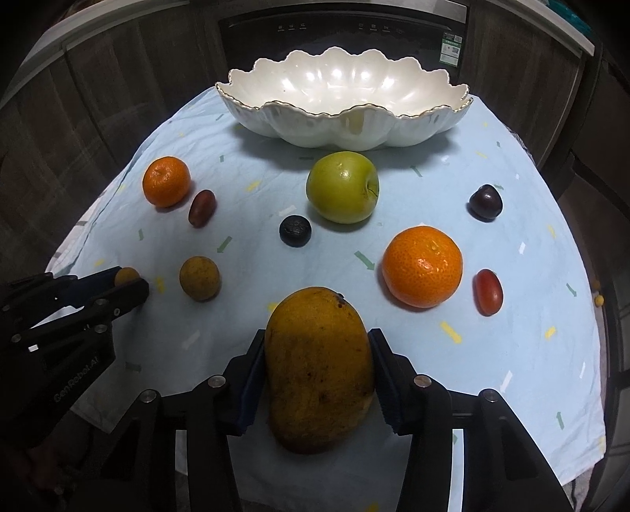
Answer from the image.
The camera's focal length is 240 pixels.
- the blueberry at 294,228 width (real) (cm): 2.1
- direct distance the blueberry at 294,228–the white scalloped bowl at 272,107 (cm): 8.9
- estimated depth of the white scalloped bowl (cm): 13.8
